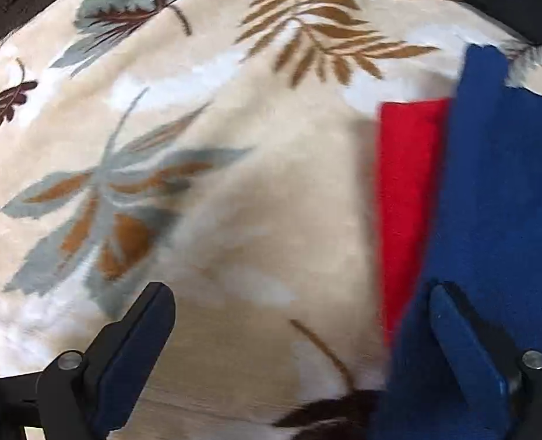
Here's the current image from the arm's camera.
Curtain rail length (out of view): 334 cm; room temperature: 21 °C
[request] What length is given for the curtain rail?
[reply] 334 cm
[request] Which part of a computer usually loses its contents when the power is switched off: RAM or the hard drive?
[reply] RAM
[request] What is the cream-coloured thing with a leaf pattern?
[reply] It is a patterned fabric spread out as a covering.
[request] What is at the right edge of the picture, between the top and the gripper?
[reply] A piece of folded cloth
[request] Give me the depth of the point at (193,26). Measure in mm.
[reply] 236 mm
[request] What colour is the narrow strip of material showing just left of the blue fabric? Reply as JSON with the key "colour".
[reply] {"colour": "red"}
[request] how far away is the blanket at (155,133) from the camera in this shot
Measure in mm.
[reply] 200 mm
